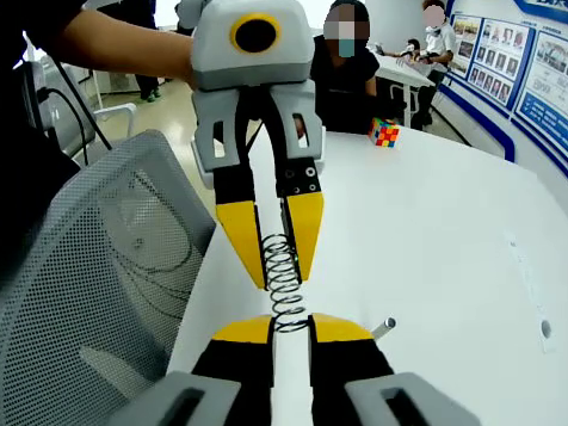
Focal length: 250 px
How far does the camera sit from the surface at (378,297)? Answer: I'd estimate 295 mm.
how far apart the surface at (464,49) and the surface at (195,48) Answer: Best guess: 4255 mm.
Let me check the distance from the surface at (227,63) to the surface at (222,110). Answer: Looks like 31 mm.
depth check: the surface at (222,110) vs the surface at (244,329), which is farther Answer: The surface at (222,110) lies farther out.
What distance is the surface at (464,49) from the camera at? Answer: It's roughly 2422 mm from the lens.
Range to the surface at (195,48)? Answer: Roughly 118 mm.
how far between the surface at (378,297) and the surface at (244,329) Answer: The distance is about 254 mm.
